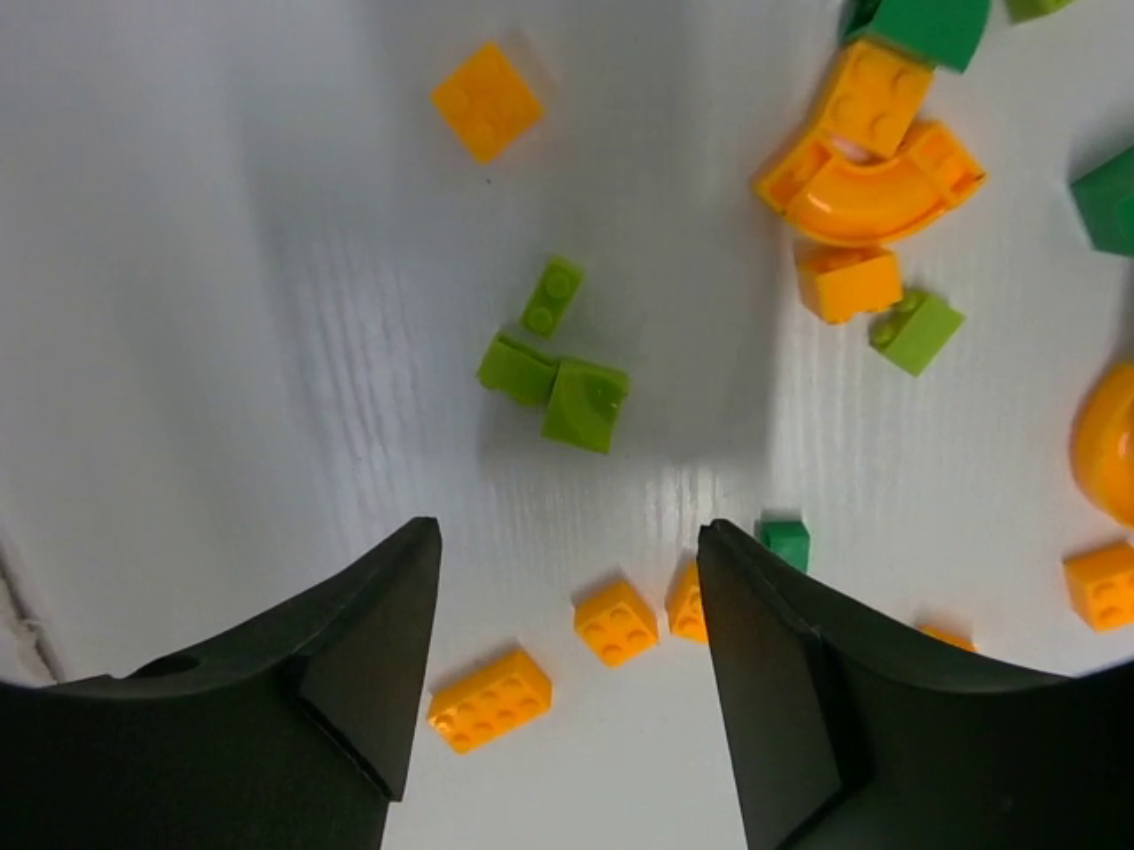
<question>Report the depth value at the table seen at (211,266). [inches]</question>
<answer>Approximately 6.0 inches</answer>
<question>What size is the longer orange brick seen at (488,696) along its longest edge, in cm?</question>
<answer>Approximately 3.3 centimetres</answer>
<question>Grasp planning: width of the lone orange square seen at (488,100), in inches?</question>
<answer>Approximately 0.6 inches</answer>
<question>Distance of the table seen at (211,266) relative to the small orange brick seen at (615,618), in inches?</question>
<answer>Approximately 4.9 inches</answer>
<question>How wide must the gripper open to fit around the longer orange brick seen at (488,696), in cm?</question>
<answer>Approximately 1.9 centimetres</answer>
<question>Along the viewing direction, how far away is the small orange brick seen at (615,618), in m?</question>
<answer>Approximately 0.176 metres</answer>
